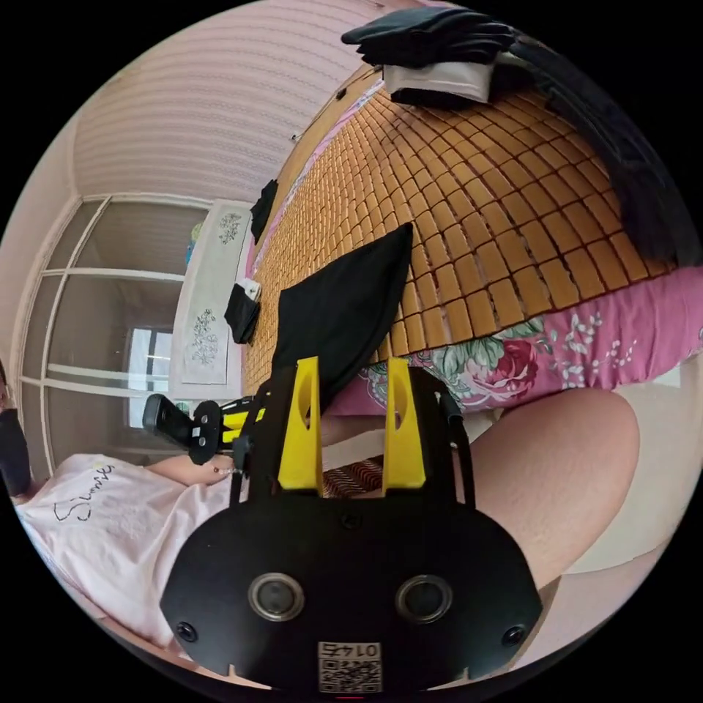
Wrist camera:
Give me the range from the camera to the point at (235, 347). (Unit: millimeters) 1152 millimeters
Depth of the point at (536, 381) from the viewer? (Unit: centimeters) 10.7 centimeters
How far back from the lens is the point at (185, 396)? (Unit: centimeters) 96.3 centimeters
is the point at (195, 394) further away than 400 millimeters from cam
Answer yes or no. yes
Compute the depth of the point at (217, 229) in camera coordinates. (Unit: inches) 44.6 inches
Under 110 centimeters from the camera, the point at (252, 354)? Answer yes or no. yes
